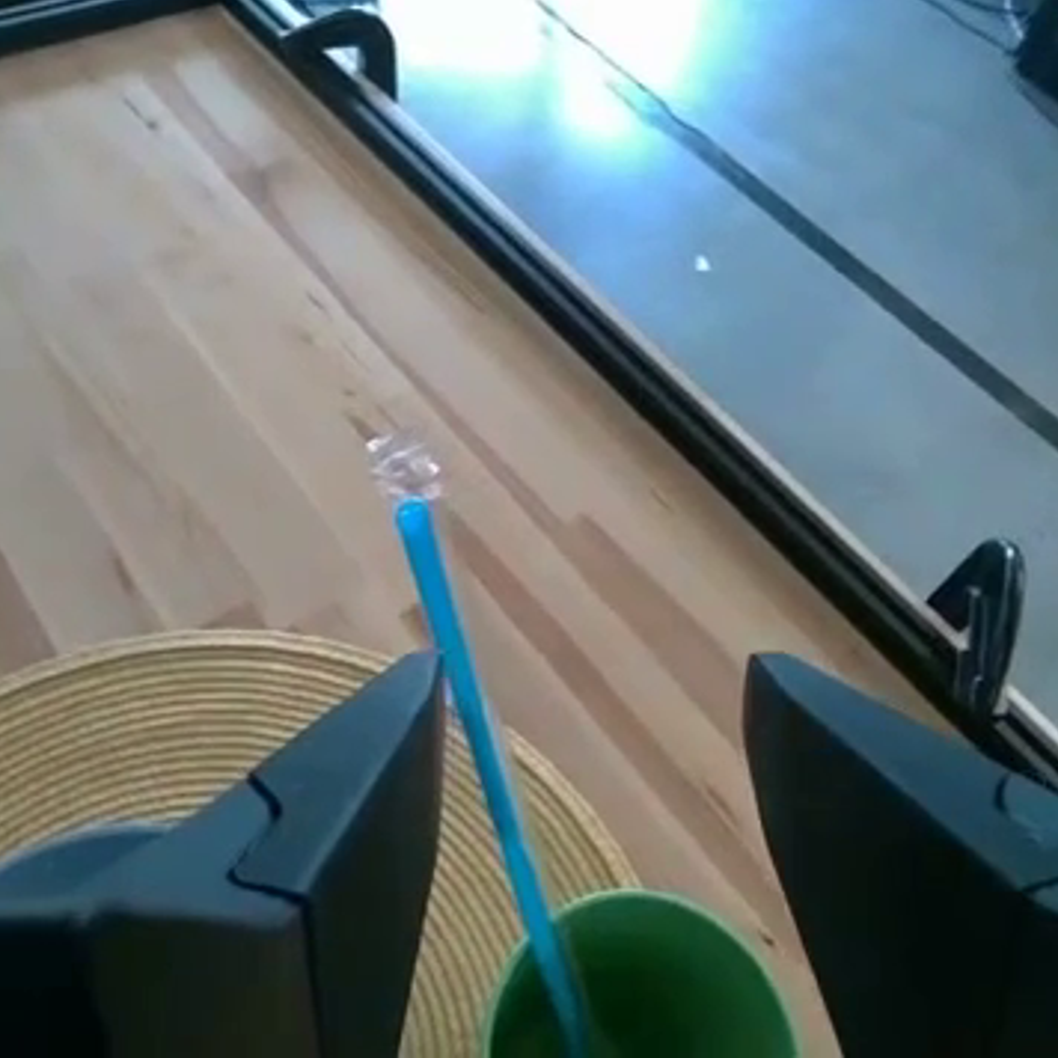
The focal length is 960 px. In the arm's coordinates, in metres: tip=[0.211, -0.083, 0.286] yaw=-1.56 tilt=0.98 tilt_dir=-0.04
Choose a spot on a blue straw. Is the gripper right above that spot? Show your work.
Blue straw: at (530, 881)
Going straight down, the gripper lands at: (505, 992)
Offset right in the image ≈ 0.004 m
Offset up in the image ≈ 0.020 m
Image right, in the arm's axes = (cos(yaw), sin(yaw)) = (cos(-1.56), sin(-1.56)) = (0.011, -1.000)
Image up, in the arm's axes = (-sin(yaw), cos(yaw)) = (1.000, 0.011)
Move = offset right × image right + offset up × image up = 0.004 × (0.011, -1.000) + 0.020 × (1.000, 0.011) = (0.020, -0.004) m
New position = tip + move = (0.211, -0.083) + (0.020, -0.004) = (0.231, -0.087) m
Distance to move = √(0.020² + (-0.004)²) = 0.02040 m
Lined up (within 0.02 m)? 0.02040 ≥ 0.02, so no
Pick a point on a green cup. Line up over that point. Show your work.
Green cup: at (682, 994)
Going straight down, the gripper lands at: (505, 992)
Offset right in the image ≈ 0.056 m
Offset up in the image ≈ 0.005 m
Image right, in the arm's axes = (cos(yaw), sin(yaw)) = (cos(-1.56), sin(-1.56)) = (0.011, -1.000)
Image up, in the arm's axes = (-sin(yaw), cos(yaw)) = (1.000, 0.011)
Move = offset right × image right + offset up × image up = 0.056 × (0.011, -1.000) + 0.005 × (1.000, 0.011) = (0.006, -0.056) m
New position = tip + move = (0.211, -0.083) + (0.006, -0.056) = (0.217, -0.139) m
Distance to move = √(0.006² + (-0.056)²) = 0.056 m
Already lined up (within 0.02 m)? 0.056 ≥ 0.02, so no
